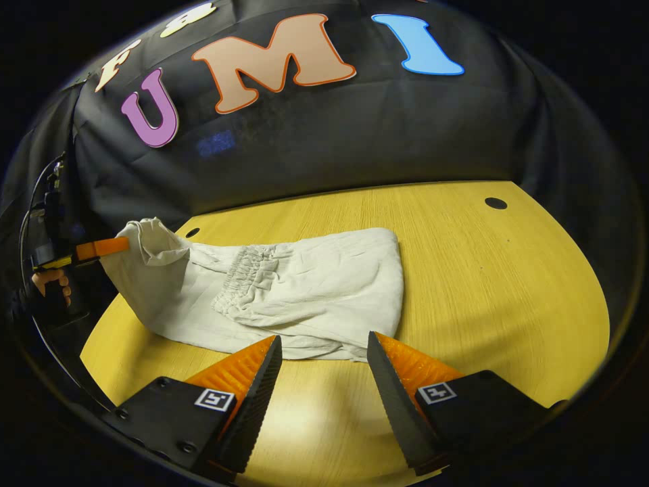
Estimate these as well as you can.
depth at the spot at pixel column 437, row 271 (inches)	11.3
line length the trousers at column 304, row 291 to the spot at pixel column 437, row 271 (inches)	7.7
farther one between the spot at pixel column 307, row 202 and the trousers at column 304, row 291	spot at pixel column 307, row 202
the spot at pixel column 483, row 182 depth (from camera) (inches)	19.0
closer: the spot at pixel column 277, row 341 or the spot at pixel column 365, row 145	spot at pixel column 277, row 341
